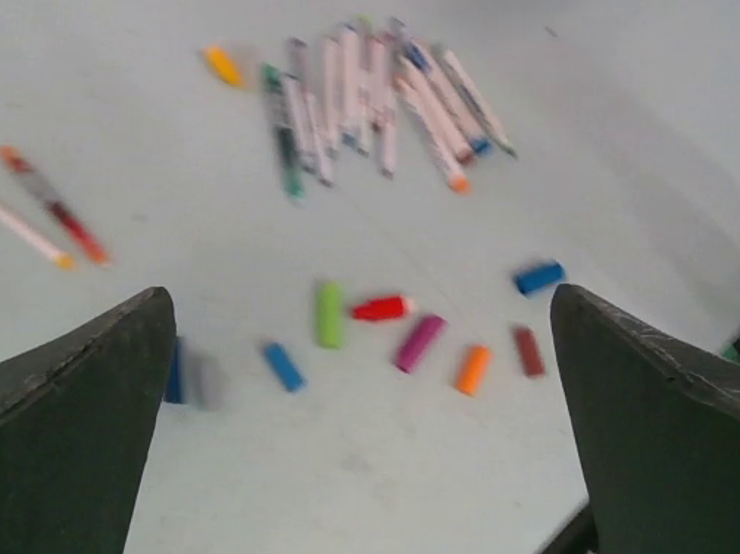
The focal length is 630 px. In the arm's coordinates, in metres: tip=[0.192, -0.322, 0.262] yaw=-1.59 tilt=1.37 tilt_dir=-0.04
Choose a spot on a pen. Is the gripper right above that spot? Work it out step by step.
Pen: at (19, 166)
Going straight down, the gripper lands at: (322, 454)
Offset right in the image: about -0.213 m
Offset up in the image: about 0.182 m
Image right, in the arm's axes = (cos(yaw), sin(yaw)) = (cos(-1.59), sin(-1.59)) = (-0.019, -1.000)
Image up, in the arm's axes = (-sin(yaw), cos(yaw)) = (1.000, -0.019)
Move = offset right * image right + offset up * image up = -0.213 * (-0.019, -1.000) + 0.182 * (1.000, -0.019) = (0.186, 0.210) m
Goal = tip + move = (0.192, -0.322) + (0.186, 0.210) = (0.378, -0.112) m
Length of the move = sqrt(0.186^2 + 0.210^2) = 0.281 m
Lined up (within 0.02 m)? 0.281 >= 0.02, so no
